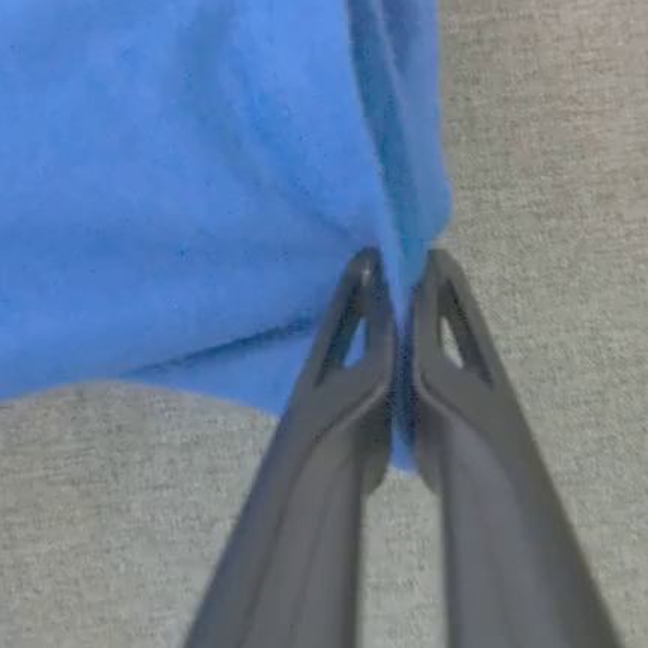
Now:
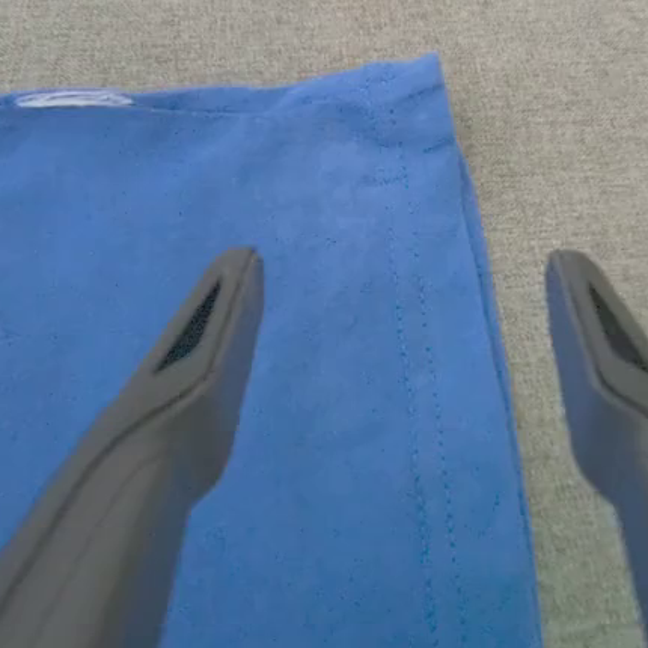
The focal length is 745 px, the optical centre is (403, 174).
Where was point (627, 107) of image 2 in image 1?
out of view
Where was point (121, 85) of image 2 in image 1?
out of view
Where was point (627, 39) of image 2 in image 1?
out of view
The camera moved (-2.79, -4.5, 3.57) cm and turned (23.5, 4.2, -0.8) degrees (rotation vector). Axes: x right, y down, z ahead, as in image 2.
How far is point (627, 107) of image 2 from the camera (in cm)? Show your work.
Same point in image 1: out of view, so can't triangulate
Estimated depth ≈ 19.7 cm
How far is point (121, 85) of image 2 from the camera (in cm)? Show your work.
Same point in image 1: out of view, so can't triangulate
Estimated depth ≈ 18.9 cm
